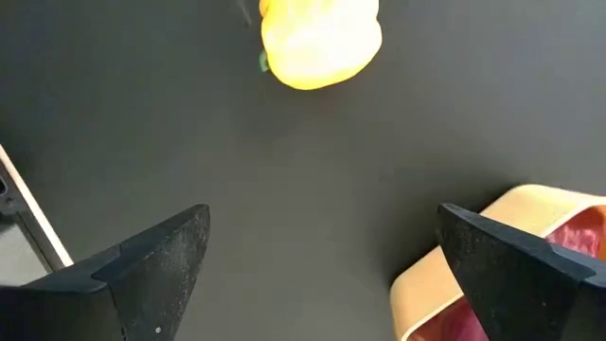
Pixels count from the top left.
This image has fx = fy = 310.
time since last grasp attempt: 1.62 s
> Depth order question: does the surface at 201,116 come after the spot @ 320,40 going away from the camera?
yes
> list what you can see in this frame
yellow pepper-like item, orange-tan container with red contents, black gripper fingers, dark surface, part of a light-edged object at left
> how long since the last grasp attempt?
1.62 s
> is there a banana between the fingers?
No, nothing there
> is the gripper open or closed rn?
The gripper is open.
